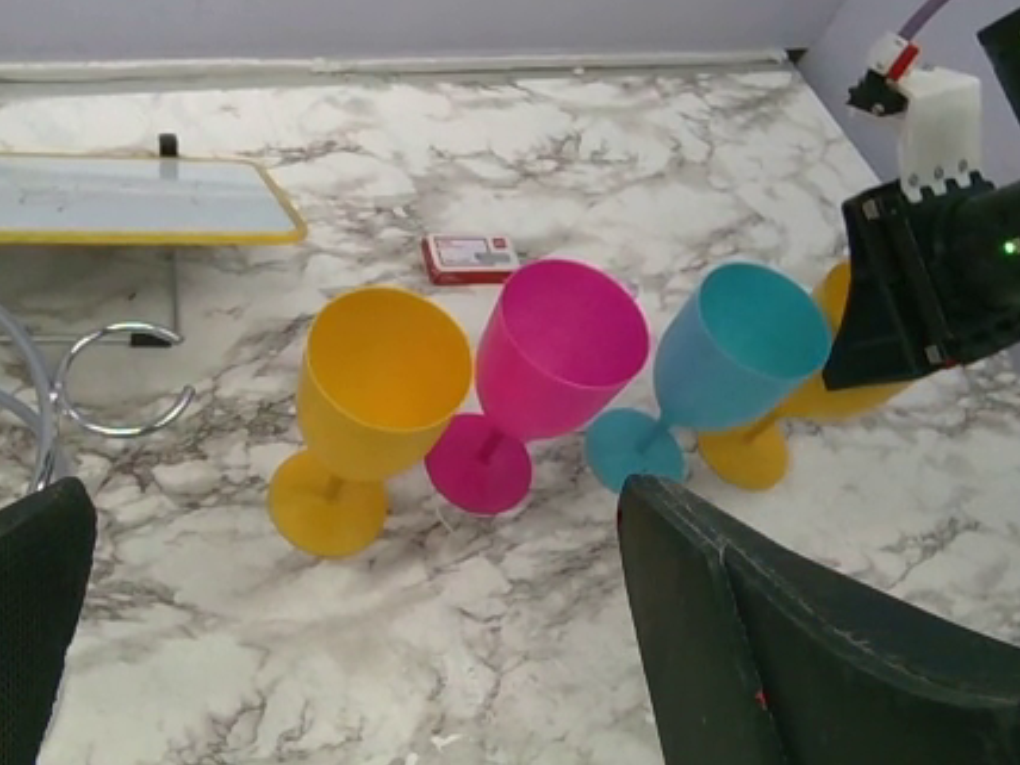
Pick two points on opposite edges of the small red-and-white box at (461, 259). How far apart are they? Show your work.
Real span ≈ 7.4 cm
Endpoints: (425, 259), (518, 259)
Span in pixels = 518 - 425 = 93 px
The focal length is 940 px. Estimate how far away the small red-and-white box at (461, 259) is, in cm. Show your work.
Distance from the camera = focal length × real span / span in pixels = 940 × 7.4 / 93 = 74.8 cm
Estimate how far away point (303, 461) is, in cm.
58.8
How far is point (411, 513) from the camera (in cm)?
59.2
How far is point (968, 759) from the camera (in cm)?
6.0
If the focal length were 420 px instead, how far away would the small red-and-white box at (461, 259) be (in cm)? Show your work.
Distance from the camera = focal length × real span / span in pixels = 420 × 7.4 / 93 = 33.4 cm
